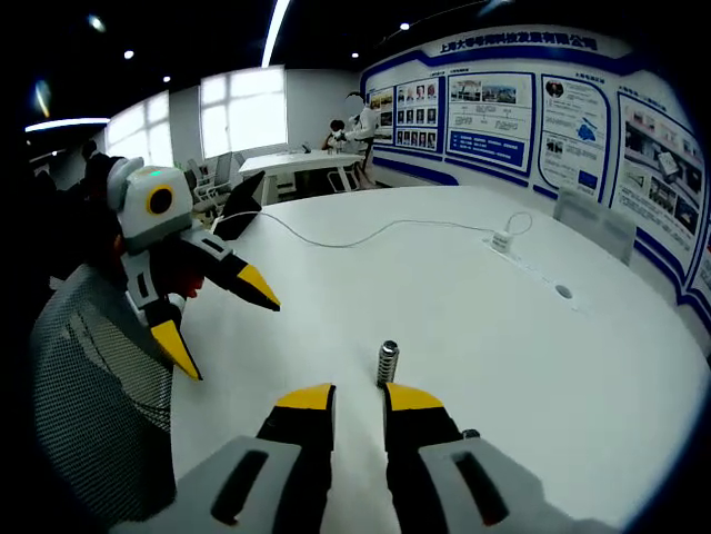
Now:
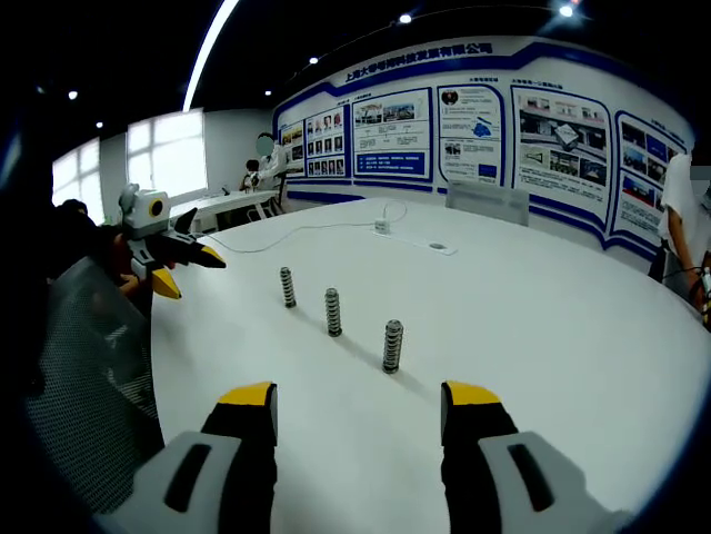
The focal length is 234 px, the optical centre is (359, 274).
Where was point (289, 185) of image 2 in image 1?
[375, 151]
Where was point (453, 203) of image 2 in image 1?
[561, 214]
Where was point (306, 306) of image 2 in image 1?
hidden
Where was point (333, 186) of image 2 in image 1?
[423, 159]
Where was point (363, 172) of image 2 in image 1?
[456, 151]
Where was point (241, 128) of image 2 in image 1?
[326, 87]
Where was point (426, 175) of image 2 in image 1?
[523, 168]
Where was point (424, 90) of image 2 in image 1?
[528, 75]
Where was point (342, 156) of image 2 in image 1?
[435, 129]
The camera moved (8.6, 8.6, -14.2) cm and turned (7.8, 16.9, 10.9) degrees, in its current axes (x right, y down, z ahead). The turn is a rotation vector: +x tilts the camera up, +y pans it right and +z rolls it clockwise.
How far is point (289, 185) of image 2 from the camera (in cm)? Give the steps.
In image 1: (375, 151)
Lens distortion: too large to triangulate
Depth: about 430.5 cm
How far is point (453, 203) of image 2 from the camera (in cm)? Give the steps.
In image 1: (561, 214)
Lens distortion: too large to triangulate
Depth: about 105.4 cm
